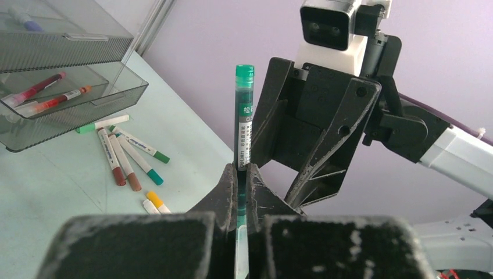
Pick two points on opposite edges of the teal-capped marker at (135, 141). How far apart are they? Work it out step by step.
Real span ≈ 12.3 cm
Endpoints: (110, 126), (168, 161)
Apparent span = √((168 - 110)² + (161 - 126)²) = 68 px
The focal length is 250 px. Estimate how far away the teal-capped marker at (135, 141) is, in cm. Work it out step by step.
Distance from the camera = focal length · real span / apparent span = 250 · 12.3 / 68 = 45.2 cm
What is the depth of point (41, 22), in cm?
35.5
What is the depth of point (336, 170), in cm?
21.1
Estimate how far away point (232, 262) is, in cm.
5.9
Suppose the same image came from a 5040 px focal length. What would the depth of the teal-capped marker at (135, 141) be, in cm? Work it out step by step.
Distance from the camera = focal length · real span / apparent span = 5040 · 12.3 / 68 = 911.6 cm
